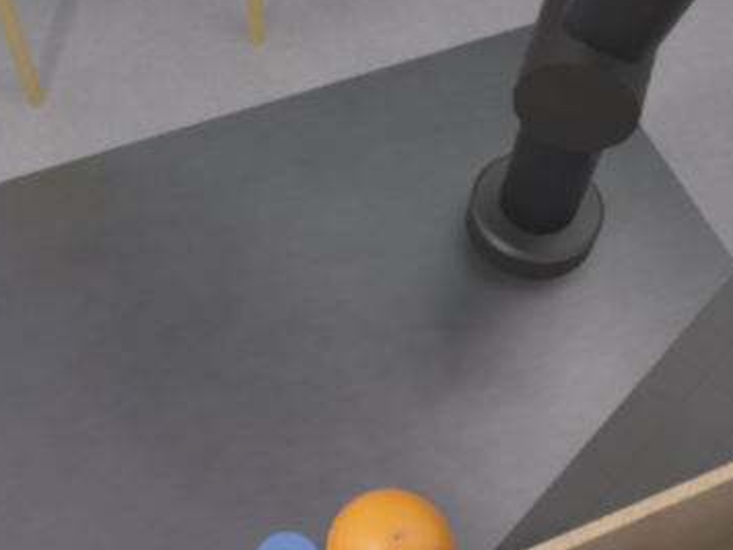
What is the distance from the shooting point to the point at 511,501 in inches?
28.22

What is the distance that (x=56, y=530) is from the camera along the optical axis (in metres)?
0.687

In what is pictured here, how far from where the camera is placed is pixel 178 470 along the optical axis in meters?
0.713

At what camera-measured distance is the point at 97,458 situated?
714mm

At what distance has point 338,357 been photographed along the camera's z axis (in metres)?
0.764

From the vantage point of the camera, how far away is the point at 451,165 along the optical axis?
0.859 meters

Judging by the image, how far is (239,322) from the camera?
774 mm

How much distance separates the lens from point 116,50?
1.715 m
